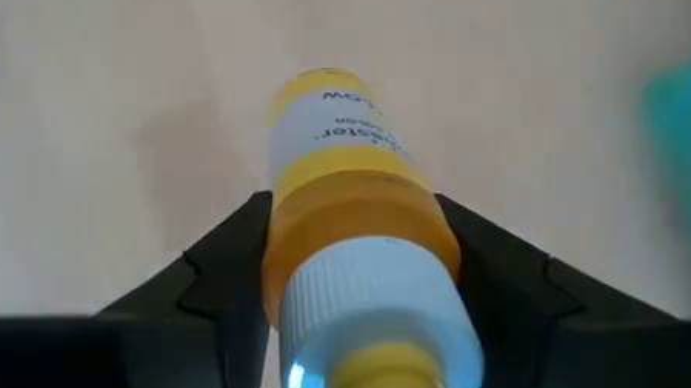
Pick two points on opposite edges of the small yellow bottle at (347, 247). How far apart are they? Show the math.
Physical span ≈ 3.0 cm
Endpoints: (264, 265), (448, 227)
Span in pixels = √((448 − 264)² + (265 − 227)²) = 188 px
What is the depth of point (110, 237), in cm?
24.6
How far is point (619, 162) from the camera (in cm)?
24.1
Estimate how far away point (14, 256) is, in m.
0.248
